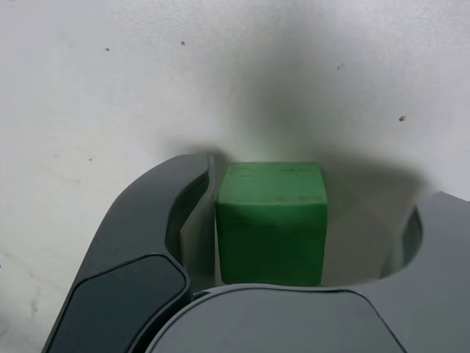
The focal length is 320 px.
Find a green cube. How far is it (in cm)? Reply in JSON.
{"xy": [271, 222], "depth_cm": 11.2}
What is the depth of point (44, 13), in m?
0.133
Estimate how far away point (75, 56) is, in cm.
13.9
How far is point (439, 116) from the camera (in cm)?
12.1
